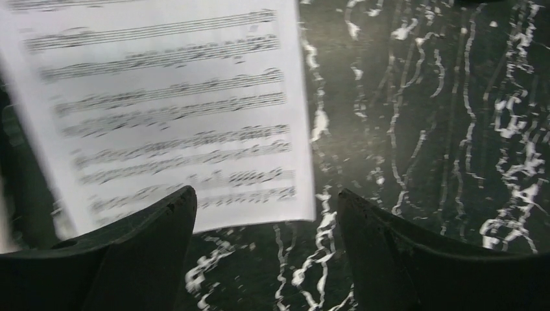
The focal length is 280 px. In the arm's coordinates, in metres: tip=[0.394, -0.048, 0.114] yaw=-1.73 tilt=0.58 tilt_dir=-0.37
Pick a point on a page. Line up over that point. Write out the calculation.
Page: at (155, 83)
Going straight down, the gripper lands at: (251, 144)
Offset right in the picture ~ -0.074 m
Offset up in the picture ~ 0.051 m
Picture right, in the arm's axes = (cos(yaw), sin(yaw)) = (cos(-1.73), sin(-1.73)) = (-0.159, -0.987)
Picture up, in the arm's axes = (-sin(yaw), cos(yaw)) = (0.987, -0.159)
Move = offset right * picture right + offset up * picture up = -0.074 * (-0.159, -0.987) + 0.051 * (0.987, -0.159) = (0.062, 0.065) m
Target = tip + move = (0.394, -0.048) + (0.062, 0.065) = (0.456, 0.017) m
Length of the move = sqrt(0.062**2 + 0.065**2) = 0.090 m
Lined up before moving (within 0.02 m)? 0.090 >= 0.02, so no
